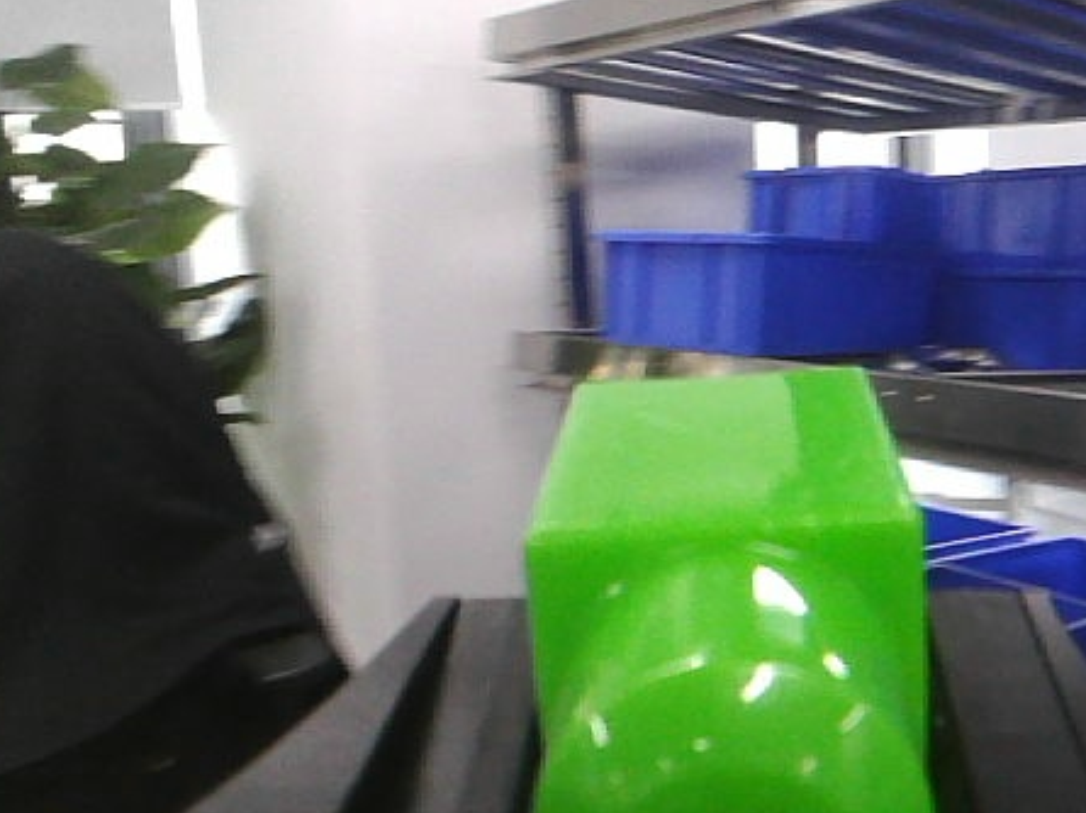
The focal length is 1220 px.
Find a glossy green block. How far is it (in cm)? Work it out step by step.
Pixel: (724, 534)
Endpoints: (533, 674), (930, 666)
Size in the image = sqrt((930 - 533)**2 + (674 - 666)**2) = 397 px
Actual size ~ 3.0 cm
Distance = focal length * actual size / size in the image = 1220 * 3.0 / 397 = 9.2 cm
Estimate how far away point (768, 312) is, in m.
1.687
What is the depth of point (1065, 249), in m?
1.866
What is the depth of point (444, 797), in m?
0.090
